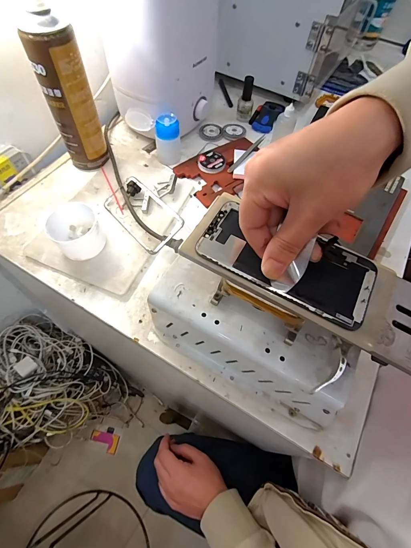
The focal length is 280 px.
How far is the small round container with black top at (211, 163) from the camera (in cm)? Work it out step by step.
Opposite edges: (196, 161), (225, 161)
Real span: about 5.2 cm
Span in the image = 225 - 196 = 29 px
Depth = focal length * real span / span in the image = 280 * 5.2 / 29 = 50.2 cm
